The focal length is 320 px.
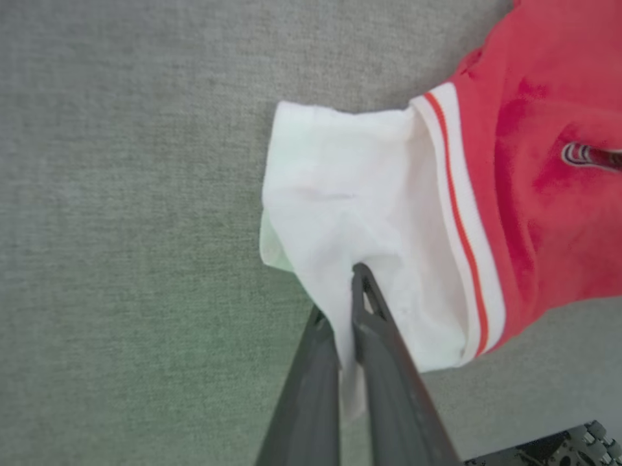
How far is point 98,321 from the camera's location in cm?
11.4

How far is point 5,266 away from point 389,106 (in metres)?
0.139

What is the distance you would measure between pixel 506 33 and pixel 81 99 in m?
0.154

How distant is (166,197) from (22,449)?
10.3 centimetres

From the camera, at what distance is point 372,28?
0.119 meters

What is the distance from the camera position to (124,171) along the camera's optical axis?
0.109m

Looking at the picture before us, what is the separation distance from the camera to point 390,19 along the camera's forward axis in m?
0.120

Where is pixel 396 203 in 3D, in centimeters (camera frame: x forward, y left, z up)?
(11.6, -3.2, 1.1)

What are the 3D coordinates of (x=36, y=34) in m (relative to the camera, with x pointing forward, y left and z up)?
(0.103, 0.085, 0.062)

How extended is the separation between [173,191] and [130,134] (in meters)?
0.022

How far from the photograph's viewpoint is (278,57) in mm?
113

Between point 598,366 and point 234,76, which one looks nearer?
point 234,76

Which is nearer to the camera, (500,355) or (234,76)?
(234,76)

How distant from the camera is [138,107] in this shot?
0.108 metres

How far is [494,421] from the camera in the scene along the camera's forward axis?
6.03 inches

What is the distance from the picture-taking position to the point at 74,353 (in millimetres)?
115

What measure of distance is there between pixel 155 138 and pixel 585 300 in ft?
0.693

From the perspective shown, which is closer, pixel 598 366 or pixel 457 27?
pixel 457 27

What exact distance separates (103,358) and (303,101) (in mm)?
113

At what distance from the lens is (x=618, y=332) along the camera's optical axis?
160 mm

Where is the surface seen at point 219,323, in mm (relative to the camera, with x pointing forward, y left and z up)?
(120, 33, -32)
